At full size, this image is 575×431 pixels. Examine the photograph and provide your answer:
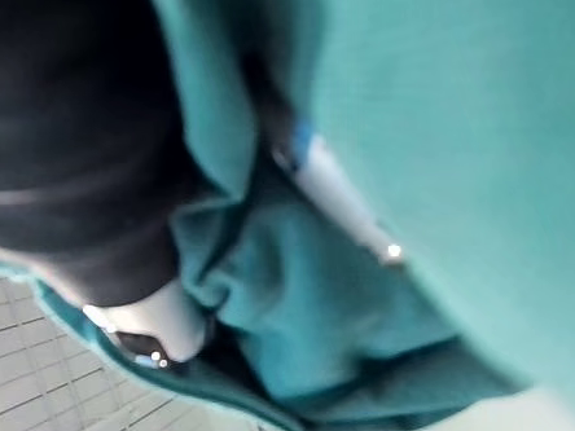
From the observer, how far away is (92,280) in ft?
0.233

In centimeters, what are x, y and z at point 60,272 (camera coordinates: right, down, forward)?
(-4.1, 1.0, 6.8)

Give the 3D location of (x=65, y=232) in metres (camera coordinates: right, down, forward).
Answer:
(-0.037, 0.003, 0.063)

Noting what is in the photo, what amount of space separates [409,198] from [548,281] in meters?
0.023

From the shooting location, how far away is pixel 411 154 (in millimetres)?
64

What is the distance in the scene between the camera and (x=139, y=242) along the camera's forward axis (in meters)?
0.070

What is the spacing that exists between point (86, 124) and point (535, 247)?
0.068 m

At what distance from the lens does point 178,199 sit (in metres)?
0.070

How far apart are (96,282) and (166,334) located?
2.1cm

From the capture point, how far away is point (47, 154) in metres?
0.056

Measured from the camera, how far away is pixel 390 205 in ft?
0.197

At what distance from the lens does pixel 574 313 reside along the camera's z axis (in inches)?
2.24

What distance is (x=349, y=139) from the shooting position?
6.7cm

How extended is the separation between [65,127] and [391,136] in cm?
5.0

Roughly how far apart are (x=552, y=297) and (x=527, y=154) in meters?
0.023

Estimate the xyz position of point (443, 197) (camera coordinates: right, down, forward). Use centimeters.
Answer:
(2.4, -0.3, 6.2)

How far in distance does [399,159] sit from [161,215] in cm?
4.2

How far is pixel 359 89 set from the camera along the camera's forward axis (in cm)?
6.3
